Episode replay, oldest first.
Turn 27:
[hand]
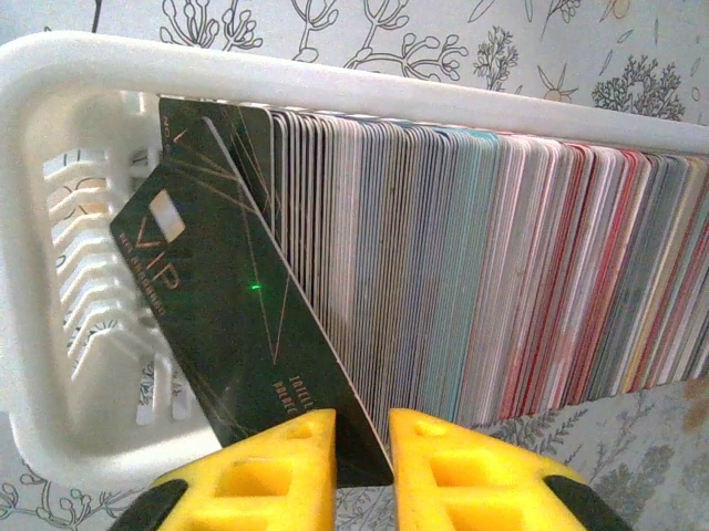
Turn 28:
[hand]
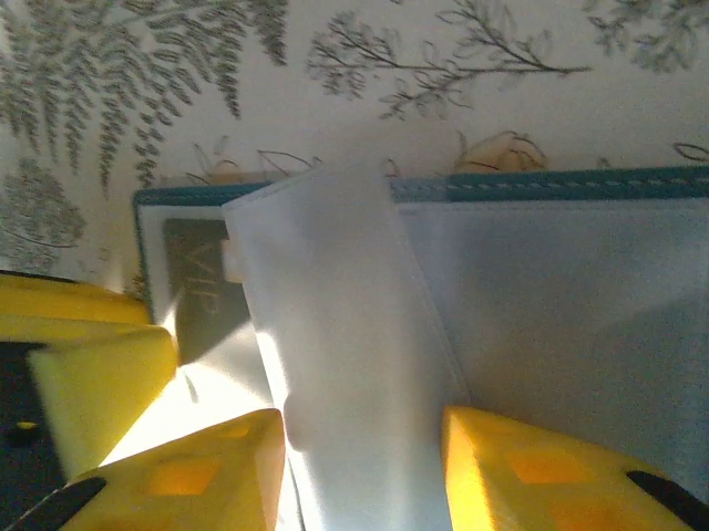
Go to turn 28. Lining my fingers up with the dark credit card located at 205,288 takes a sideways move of 1.7 in to the left.
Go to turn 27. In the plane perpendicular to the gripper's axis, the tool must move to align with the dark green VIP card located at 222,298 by 1.1 in to the left and 1.2 in up.
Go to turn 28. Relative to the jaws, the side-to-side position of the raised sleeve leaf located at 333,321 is 0.3 in to the left.
